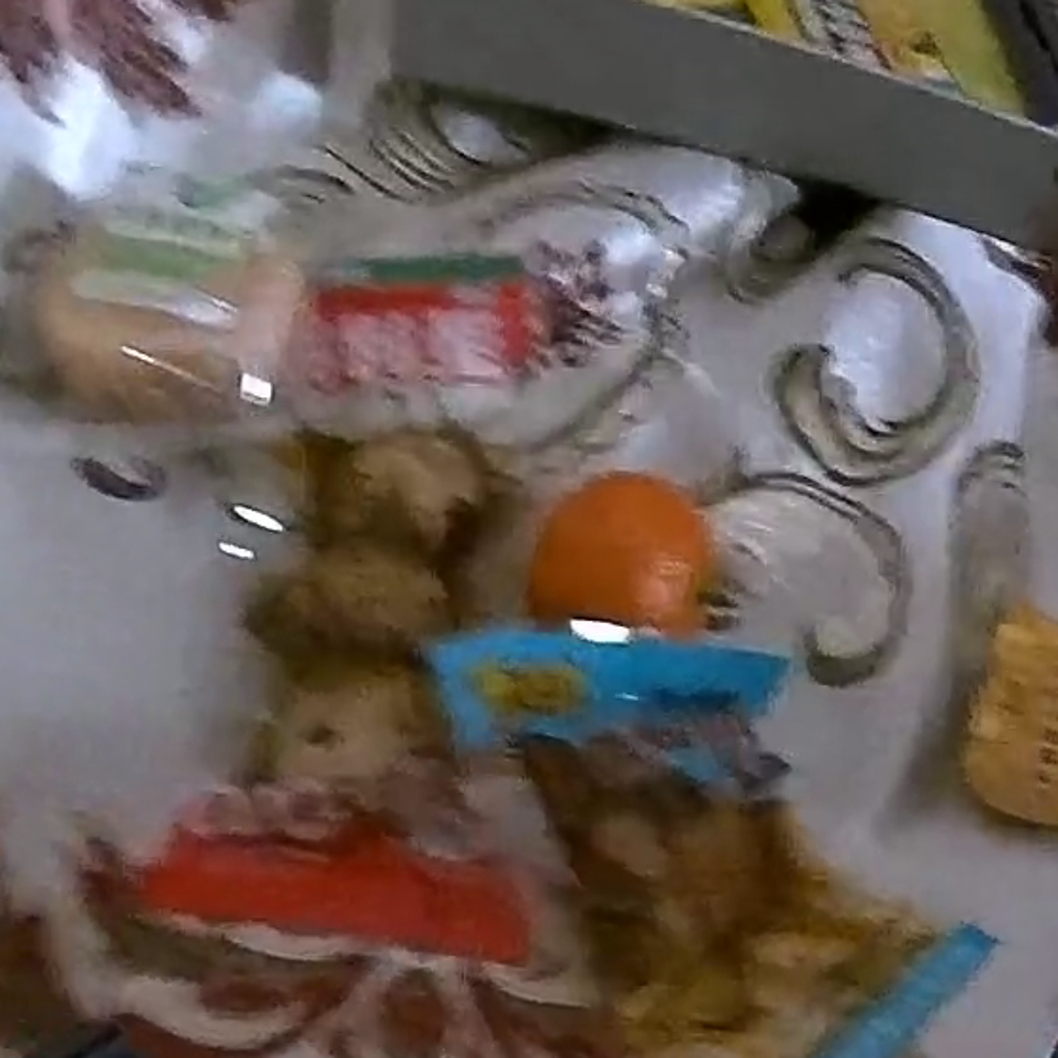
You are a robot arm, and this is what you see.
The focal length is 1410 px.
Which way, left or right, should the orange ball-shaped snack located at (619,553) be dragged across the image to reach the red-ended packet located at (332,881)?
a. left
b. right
a.
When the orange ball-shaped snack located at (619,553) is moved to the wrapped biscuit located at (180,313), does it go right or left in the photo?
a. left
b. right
a.
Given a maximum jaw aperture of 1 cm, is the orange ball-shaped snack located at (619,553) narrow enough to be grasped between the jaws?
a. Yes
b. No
b.
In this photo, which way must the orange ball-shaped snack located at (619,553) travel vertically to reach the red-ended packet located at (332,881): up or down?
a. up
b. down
b.
